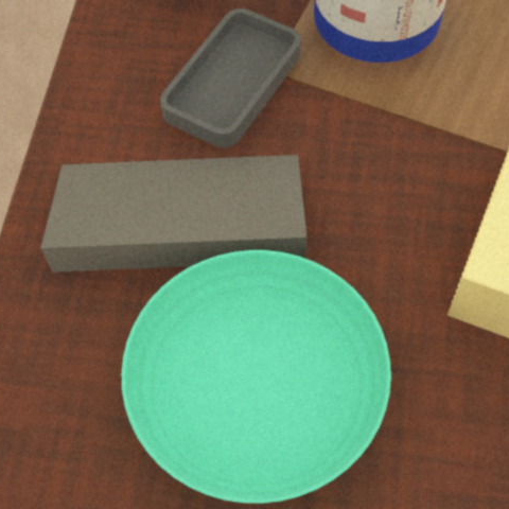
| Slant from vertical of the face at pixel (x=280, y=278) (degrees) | 40 |
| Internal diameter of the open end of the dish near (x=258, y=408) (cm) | 10.1 |
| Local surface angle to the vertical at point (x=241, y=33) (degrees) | 90 |
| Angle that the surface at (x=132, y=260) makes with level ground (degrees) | 90 |
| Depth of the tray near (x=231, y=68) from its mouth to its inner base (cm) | 0.8 |
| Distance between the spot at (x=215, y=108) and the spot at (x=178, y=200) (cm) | 5.9 |
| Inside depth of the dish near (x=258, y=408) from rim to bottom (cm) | 1.7 |
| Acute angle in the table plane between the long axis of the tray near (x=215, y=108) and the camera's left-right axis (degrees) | 59 |
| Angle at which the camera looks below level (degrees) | 61 |
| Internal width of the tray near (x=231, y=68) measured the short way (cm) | 3.6 |
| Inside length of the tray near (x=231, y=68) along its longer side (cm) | 6.7 |
